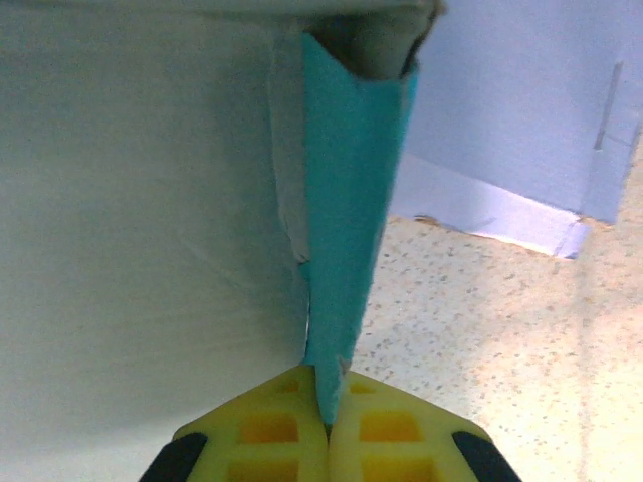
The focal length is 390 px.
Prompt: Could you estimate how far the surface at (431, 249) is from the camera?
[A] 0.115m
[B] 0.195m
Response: B

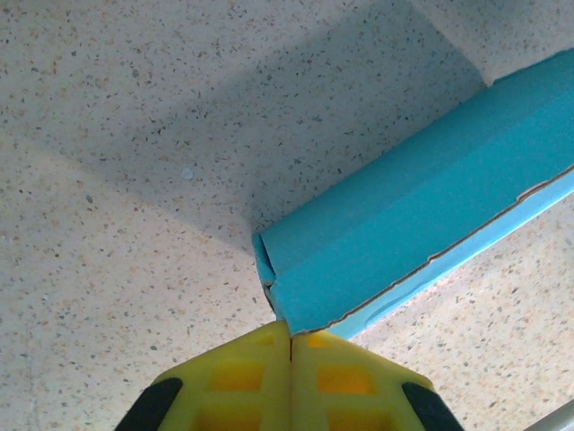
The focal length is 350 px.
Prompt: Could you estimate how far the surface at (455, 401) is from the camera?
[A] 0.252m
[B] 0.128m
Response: A

